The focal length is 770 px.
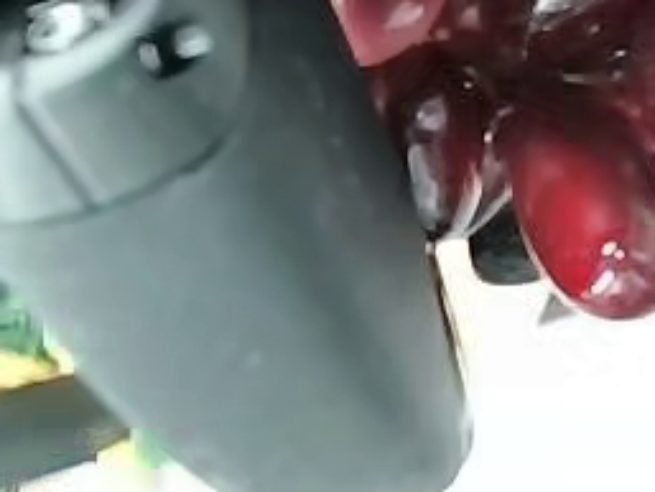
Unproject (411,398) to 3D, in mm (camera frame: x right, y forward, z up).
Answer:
(9, 91, -17)

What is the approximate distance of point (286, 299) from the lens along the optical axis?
0.072 metres

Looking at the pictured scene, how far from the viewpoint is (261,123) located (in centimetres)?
6.0

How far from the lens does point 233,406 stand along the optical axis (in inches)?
3.15

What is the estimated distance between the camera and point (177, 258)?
0.214 ft

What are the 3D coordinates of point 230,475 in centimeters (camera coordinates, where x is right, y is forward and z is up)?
(-1.1, 9.0, -2.5)

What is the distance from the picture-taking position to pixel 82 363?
74 millimetres

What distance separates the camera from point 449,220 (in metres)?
0.109

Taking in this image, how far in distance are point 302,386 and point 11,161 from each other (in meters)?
0.037

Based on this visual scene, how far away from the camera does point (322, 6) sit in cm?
6.7

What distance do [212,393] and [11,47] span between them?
38mm

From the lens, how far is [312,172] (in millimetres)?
67

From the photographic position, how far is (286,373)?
0.078m

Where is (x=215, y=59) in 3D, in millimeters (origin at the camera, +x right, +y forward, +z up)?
(-9, 56, 14)
